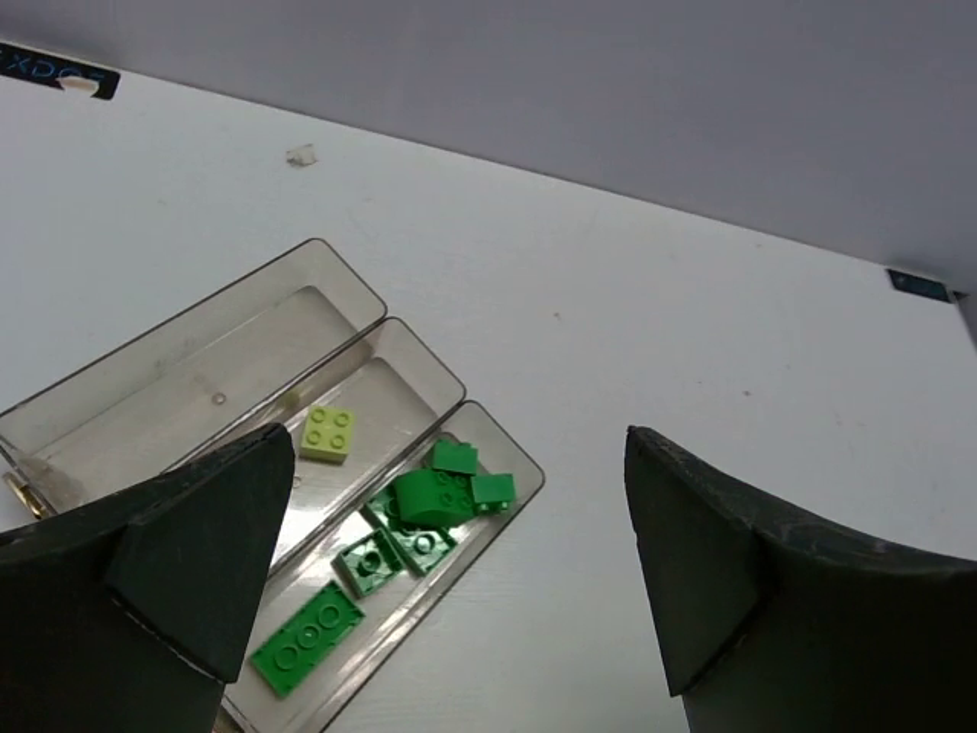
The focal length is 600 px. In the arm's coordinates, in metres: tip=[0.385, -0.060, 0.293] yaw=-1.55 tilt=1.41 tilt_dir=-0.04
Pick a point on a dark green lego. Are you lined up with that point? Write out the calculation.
Dark green lego: at (303, 642)
Where the gripper would land if lowered straight down: (318, 599)
Gap right in the picture ~ -0.007 m
Gap up in the picture ~ -0.025 m
Picture right, in the arm's axes = (cos(yaw), sin(yaw)) = (cos(-1.55), sin(-1.55)) = (0.021, -1.000)
Picture up, in the arm's axes = (-sin(yaw), cos(yaw)) = (1.000, 0.021)
Move = gap right * picture right + gap up * picture up = -0.007 * (0.021, -1.000) + (-0.025) * (1.000, 0.021) = (-0.025, 0.006) m
New position = tip + move = (0.385, -0.060) + (-0.025, 0.006) = (0.360, -0.054) m
Length of the move = sqrt((-0.025)**2 + 0.006**2) = 0.026 m
Lined up (within 0.02 m)? 0.026 >= 0.02, so no
